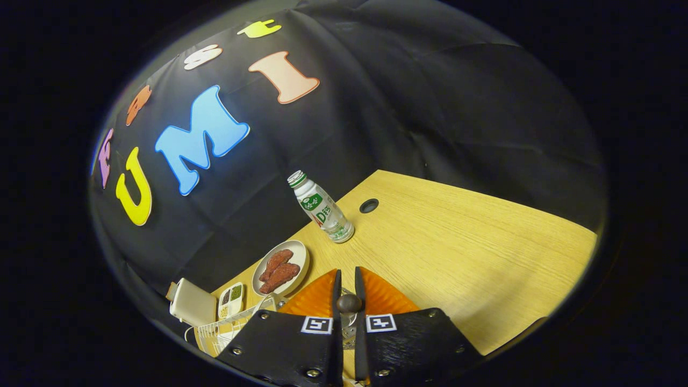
**Taking 6 cm as the threshold, is the dark round knob at (349, 303) beyond it from the camera?**
Yes

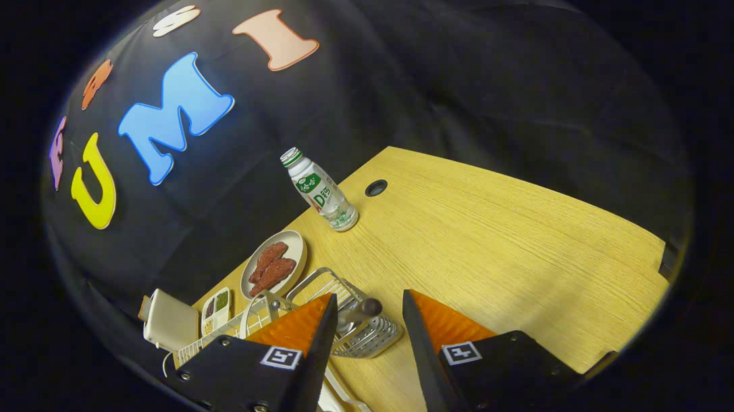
**Taking 86 cm as the threshold, is the bottle at (320, 189) beyond it from the camera?**
No

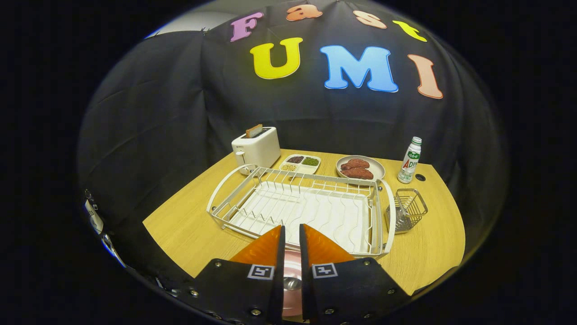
**Taking 70 cm as the threshold, is point (258, 150) beyond it from the camera?**
No

